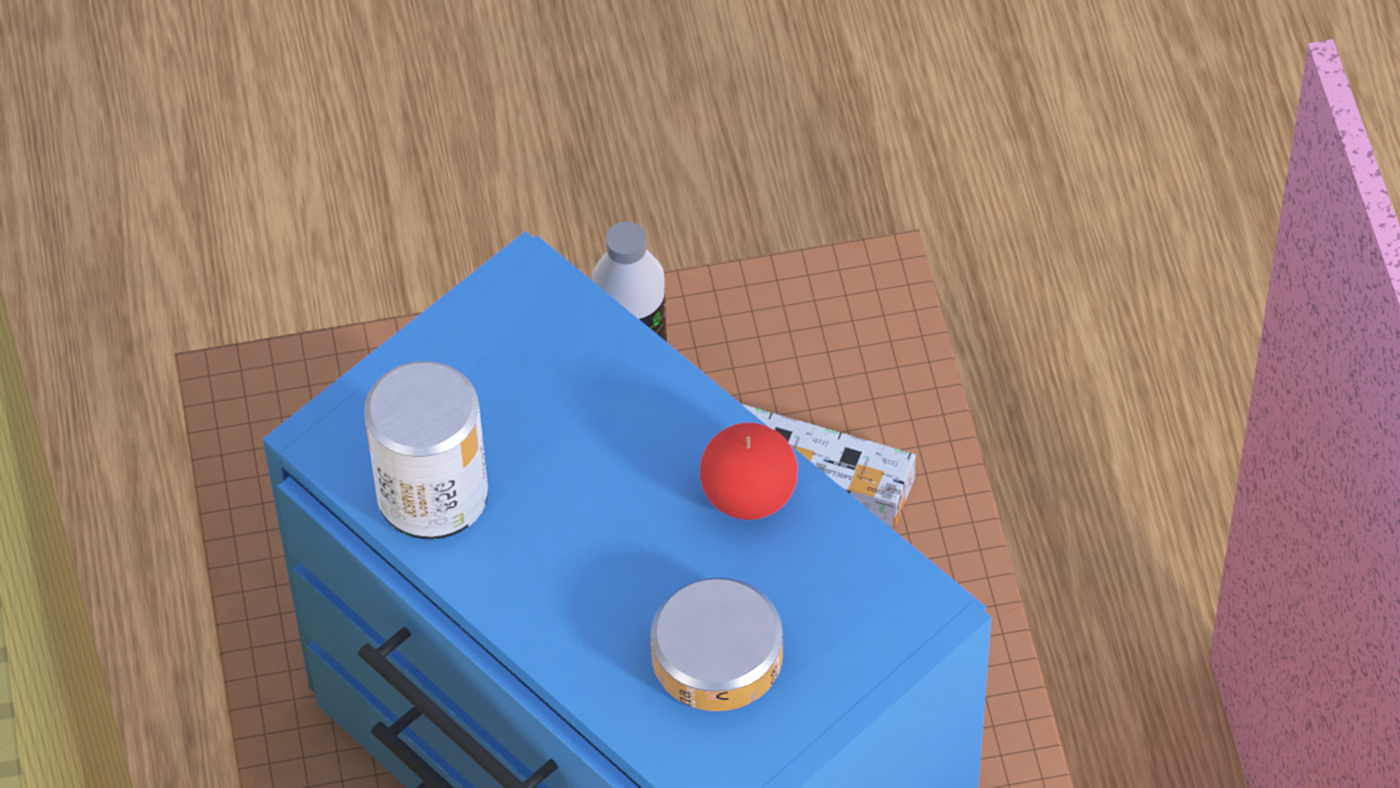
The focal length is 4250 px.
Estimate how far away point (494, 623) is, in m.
2.786
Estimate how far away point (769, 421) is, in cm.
322.9
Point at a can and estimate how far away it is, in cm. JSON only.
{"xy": [716, 644], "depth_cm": 273.3}
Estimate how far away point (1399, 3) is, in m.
4.509
